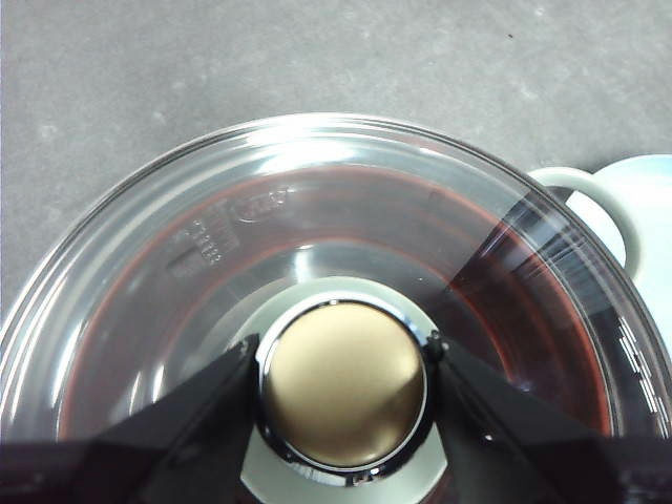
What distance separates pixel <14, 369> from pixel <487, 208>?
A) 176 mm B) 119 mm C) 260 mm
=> A
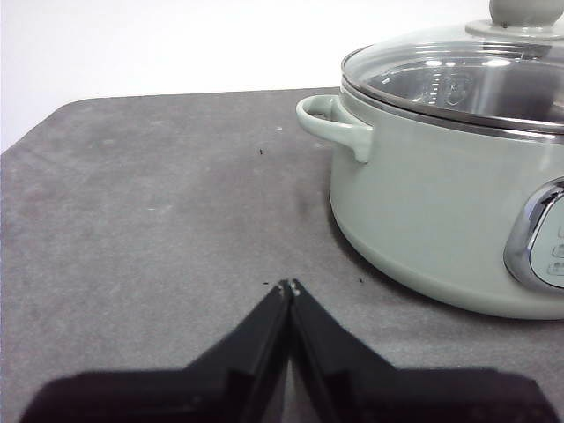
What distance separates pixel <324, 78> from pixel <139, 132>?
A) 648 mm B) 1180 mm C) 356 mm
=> C
